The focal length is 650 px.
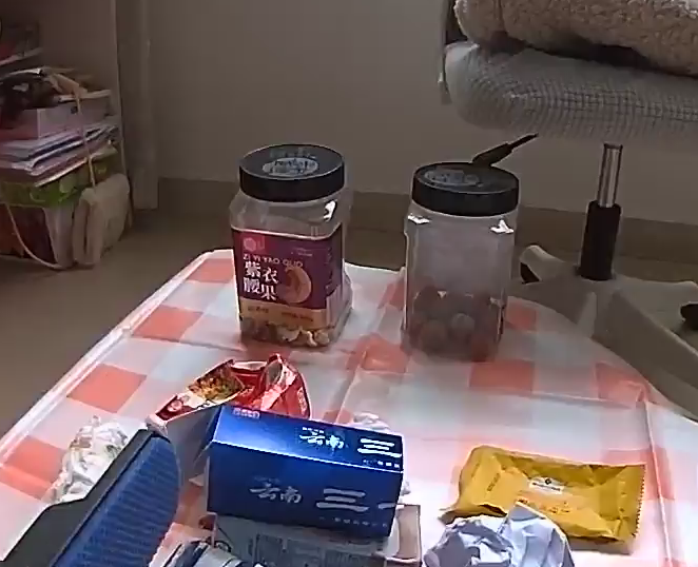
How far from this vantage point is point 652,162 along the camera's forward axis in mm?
1307

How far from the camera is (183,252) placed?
56.53 inches

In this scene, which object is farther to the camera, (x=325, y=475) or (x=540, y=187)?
(x=540, y=187)

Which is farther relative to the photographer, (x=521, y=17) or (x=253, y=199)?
(x=521, y=17)

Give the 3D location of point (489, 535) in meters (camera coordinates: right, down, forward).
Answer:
(0.066, 0.125, 0.299)

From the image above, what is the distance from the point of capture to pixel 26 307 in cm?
121.6

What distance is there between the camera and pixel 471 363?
0.579 metres

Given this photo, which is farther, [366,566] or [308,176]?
[308,176]

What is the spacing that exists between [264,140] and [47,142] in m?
0.511

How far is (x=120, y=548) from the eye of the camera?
9.4cm

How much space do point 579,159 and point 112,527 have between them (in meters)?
1.405

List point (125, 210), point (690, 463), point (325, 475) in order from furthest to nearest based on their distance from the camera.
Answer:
point (125, 210), point (690, 463), point (325, 475)

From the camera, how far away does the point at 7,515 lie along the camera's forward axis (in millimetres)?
404

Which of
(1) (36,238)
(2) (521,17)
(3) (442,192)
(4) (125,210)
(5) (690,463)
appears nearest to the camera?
(5) (690,463)

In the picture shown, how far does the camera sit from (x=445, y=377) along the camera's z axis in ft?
1.831

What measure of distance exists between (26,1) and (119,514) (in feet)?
5.415

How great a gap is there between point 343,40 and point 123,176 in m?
0.597

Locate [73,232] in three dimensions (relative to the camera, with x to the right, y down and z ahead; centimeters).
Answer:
(-61.3, -10.6, 134.5)

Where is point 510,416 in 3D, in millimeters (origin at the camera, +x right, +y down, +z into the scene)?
(129, 109, 507)

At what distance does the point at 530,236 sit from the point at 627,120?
88.4cm

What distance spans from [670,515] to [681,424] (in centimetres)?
11.0

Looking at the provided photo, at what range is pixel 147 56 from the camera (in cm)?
137.7

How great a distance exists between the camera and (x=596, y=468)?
0.423m
